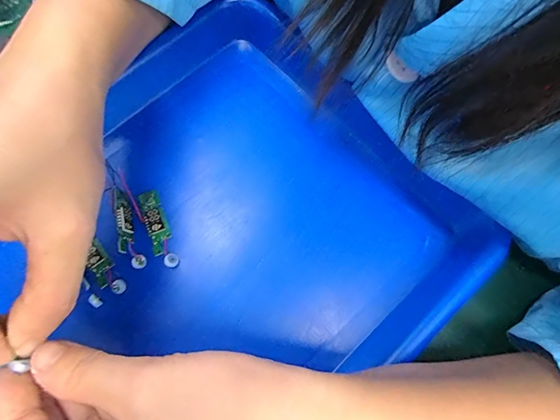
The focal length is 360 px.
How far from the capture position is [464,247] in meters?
0.205

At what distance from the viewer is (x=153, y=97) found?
24.9 cm

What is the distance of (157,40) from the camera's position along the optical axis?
240 mm

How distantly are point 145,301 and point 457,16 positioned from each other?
20.7 centimetres

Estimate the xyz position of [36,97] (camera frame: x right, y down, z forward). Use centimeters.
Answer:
(-9.3, -4.3, 13.7)

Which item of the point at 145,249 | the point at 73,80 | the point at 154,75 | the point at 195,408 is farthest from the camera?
the point at 154,75

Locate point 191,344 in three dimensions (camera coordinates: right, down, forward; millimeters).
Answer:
(-53, 81, 215)

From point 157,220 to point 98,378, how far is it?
109 mm

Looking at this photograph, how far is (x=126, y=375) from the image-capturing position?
0.125 meters

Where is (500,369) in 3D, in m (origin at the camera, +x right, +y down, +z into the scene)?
(0.096, 0.070, 0.157)

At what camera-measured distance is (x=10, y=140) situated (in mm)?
120

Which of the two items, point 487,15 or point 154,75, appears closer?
point 487,15

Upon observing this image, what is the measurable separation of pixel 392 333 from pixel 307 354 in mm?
51

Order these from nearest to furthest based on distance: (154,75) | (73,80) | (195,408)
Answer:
(195,408)
(73,80)
(154,75)

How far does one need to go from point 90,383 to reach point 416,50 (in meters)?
0.182

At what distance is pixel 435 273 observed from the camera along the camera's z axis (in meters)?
0.208

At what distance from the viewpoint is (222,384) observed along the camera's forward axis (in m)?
0.120

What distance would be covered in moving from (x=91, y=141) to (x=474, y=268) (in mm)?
199

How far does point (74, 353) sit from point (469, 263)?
0.642 feet

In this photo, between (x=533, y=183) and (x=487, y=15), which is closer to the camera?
(x=487, y=15)

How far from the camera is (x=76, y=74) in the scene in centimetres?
14.9

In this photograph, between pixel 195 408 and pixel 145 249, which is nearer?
pixel 195 408

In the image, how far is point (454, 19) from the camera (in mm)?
133
